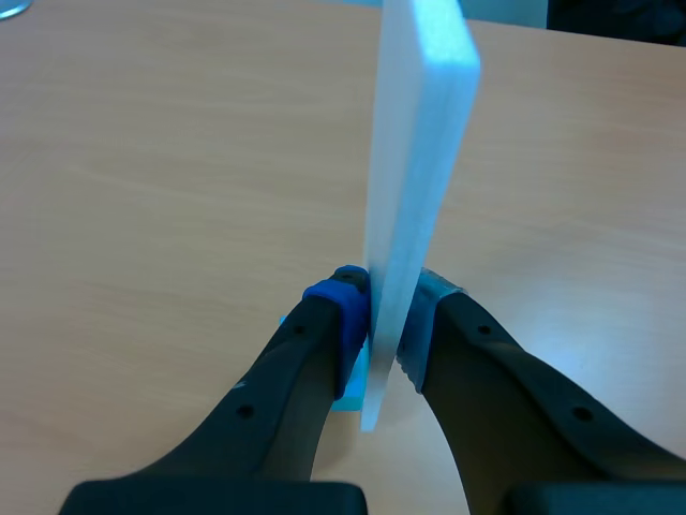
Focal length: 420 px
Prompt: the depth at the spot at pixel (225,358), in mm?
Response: 193

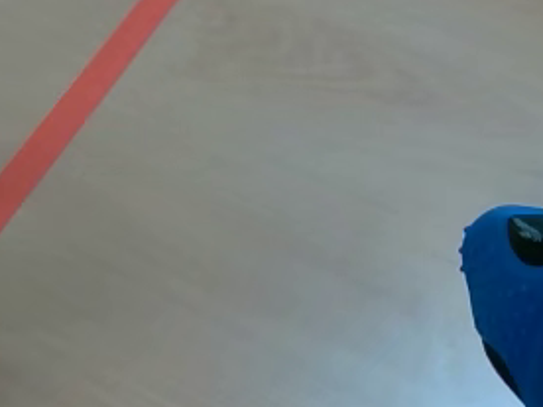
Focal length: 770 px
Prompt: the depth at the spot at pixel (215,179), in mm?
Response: 380

